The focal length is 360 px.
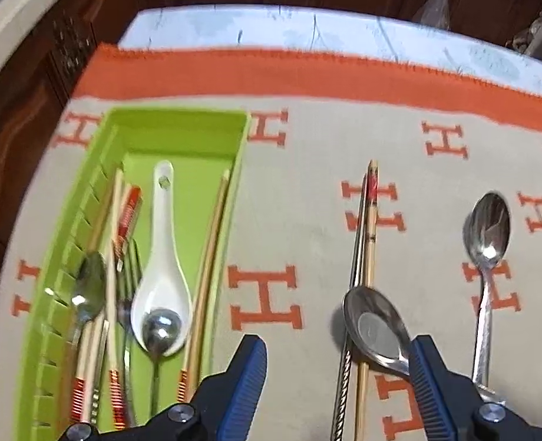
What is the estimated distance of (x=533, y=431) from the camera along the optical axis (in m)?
0.056

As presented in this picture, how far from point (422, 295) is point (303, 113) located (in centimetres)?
19.0

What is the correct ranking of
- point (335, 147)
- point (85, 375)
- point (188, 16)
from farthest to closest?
point (188, 16) > point (335, 147) > point (85, 375)

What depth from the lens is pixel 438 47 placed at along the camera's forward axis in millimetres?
415

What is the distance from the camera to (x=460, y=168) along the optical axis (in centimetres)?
29.8

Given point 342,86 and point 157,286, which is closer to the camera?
point 157,286

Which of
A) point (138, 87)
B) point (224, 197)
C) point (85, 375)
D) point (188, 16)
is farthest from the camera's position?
point (188, 16)

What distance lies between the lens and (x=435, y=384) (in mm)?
84

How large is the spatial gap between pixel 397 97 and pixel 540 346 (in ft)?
0.896

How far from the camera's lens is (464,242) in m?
0.259

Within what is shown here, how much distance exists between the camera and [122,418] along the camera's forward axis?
0.602 ft

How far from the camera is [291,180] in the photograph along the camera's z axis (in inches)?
11.17

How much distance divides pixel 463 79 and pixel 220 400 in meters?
0.432

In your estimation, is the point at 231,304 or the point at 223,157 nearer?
the point at 231,304

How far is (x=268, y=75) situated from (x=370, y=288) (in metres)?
0.237

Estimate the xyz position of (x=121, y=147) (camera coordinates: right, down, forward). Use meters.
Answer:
(-0.127, -0.061, 0.282)

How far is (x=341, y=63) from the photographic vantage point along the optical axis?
364 millimetres

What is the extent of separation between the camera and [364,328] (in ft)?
0.714

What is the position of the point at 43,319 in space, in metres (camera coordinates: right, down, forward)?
(-0.146, 0.057, 0.189)

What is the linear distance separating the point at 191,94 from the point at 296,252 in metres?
0.189

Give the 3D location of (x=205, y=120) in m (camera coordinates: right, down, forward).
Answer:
(-0.051, -0.075, 0.265)

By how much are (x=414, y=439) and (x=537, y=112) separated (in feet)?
1.364
